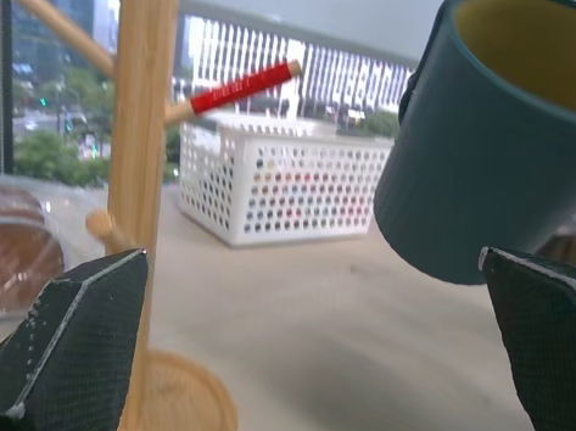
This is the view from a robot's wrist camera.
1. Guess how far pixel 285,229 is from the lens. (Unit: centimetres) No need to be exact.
57 cm.
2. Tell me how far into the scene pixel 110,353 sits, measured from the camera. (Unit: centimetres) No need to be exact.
8 cm.
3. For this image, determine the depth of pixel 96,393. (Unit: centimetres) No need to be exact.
7 cm.
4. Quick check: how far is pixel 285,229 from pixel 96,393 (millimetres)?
502 mm.
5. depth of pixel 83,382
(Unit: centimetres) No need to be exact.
7 cm.
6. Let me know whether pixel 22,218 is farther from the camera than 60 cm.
No.
